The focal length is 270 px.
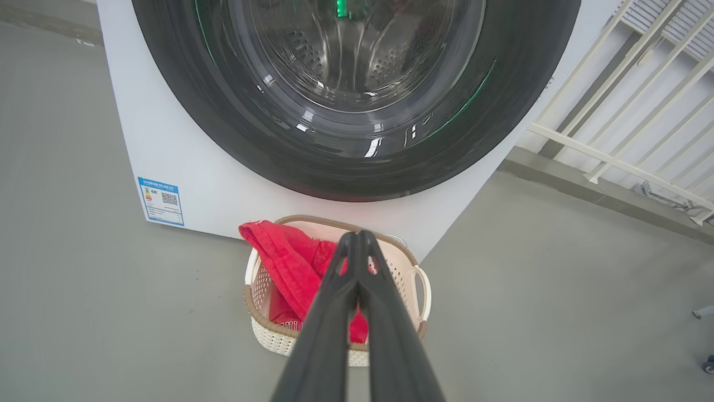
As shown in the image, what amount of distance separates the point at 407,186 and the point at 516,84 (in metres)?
0.195

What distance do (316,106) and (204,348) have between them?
403 mm

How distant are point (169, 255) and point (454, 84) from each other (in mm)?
540

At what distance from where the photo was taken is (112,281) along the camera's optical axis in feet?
1.316

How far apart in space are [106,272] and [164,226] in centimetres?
12.1

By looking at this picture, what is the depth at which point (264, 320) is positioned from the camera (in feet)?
1.267

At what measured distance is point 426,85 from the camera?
0.375 metres

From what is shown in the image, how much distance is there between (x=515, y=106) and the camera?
13.46 inches

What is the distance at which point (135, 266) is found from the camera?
431 mm

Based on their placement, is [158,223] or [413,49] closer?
[413,49]

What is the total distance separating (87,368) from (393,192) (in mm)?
484

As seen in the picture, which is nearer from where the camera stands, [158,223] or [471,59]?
[471,59]

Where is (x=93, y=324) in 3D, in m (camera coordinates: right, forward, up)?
(-0.373, 0.356, -0.157)

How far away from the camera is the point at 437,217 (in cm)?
49.4

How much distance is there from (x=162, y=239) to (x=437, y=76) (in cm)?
53.7

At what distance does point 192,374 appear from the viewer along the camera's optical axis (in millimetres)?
372

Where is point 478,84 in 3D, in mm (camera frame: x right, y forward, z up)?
(157, 346, 168)

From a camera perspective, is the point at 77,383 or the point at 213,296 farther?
the point at 213,296

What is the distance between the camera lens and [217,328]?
427 millimetres

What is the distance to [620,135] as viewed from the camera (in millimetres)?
1274

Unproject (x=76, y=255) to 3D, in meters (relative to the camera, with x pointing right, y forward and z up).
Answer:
(-0.445, 0.399, -0.069)
